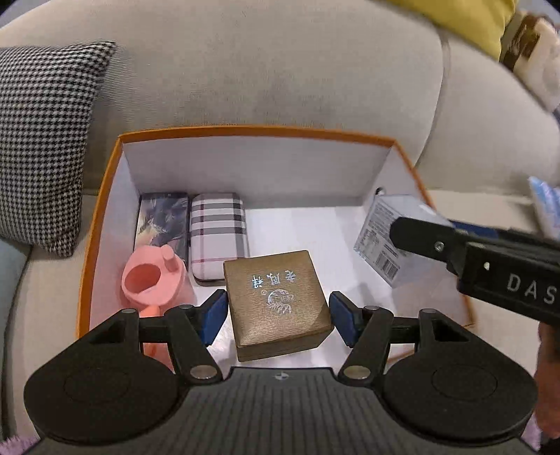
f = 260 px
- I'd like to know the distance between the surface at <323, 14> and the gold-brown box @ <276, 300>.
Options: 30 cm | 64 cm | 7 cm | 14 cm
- 30 cm
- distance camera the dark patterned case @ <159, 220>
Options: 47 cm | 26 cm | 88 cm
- 26 cm
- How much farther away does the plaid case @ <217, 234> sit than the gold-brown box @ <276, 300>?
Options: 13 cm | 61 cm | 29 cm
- 13 cm
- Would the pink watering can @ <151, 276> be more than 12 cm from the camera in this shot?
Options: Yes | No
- Yes
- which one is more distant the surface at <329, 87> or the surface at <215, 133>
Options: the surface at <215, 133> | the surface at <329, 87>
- the surface at <329, 87>
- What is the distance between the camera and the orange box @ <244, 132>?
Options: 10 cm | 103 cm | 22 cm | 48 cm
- 22 cm
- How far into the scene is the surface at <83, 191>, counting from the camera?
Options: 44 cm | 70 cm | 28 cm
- 28 cm
